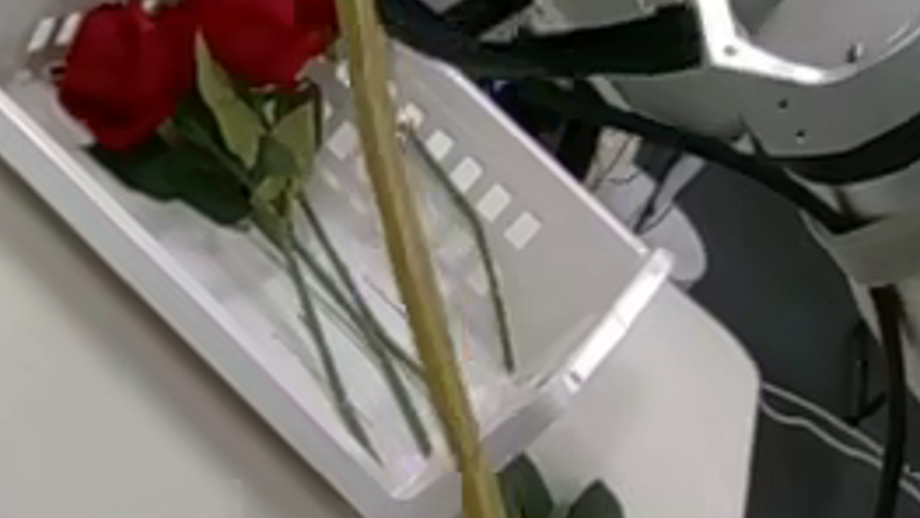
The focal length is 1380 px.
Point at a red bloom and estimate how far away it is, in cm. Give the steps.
Pixel: (127, 75)
Opposite edges: (127, 1), (127, 148)
Size in the image = 148 - 1 = 147 px
Physical size ≈ 8.0 cm
Depth = focal length × physical size / size in the image = 1380 × 8.0 / 147 = 75.1 cm
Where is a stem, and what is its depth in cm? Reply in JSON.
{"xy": [508, 344], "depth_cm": 86.7}
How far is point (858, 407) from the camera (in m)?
3.15
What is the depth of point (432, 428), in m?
0.75
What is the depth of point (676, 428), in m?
0.96
